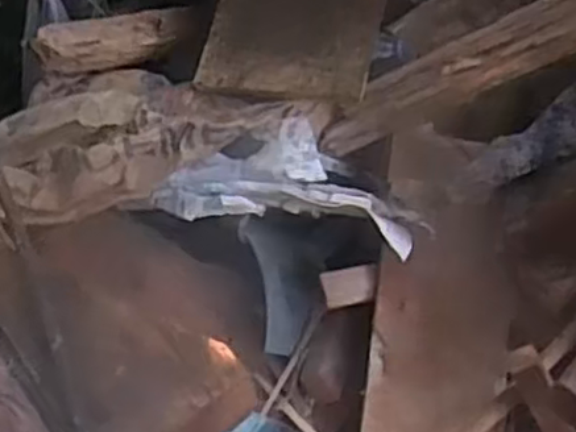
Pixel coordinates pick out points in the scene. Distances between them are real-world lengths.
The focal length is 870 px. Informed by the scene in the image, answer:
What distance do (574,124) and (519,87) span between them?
101 millimetres

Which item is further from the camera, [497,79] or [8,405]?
[497,79]

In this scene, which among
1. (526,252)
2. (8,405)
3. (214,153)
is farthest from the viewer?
(526,252)

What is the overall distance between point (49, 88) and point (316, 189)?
399 millimetres

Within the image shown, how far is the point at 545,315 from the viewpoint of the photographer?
0.946 meters

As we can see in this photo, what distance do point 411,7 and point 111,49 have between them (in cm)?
35.6

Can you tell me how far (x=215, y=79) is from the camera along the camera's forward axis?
0.983 metres

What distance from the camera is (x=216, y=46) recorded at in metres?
1.005

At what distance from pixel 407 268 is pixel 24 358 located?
18.51 inches

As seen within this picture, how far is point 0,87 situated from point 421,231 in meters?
0.683

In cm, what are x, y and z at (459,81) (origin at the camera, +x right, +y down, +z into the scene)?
(18.4, -14.6, 94.5)

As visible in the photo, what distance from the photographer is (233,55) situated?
99.5 cm

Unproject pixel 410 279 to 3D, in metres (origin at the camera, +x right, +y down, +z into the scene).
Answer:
(0.133, 0.070, 0.956)

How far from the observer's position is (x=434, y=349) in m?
0.957

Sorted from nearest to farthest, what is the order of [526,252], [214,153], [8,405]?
[8,405] < [214,153] < [526,252]

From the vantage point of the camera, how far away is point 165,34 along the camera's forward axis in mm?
1066

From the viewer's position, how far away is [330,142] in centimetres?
97.3

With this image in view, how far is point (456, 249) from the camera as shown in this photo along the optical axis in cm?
96.5

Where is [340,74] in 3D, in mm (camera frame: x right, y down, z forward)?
(57, -155, 953)

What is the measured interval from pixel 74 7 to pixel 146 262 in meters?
0.317

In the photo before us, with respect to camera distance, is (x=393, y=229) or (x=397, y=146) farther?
(x=397, y=146)

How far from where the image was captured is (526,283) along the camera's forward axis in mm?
955
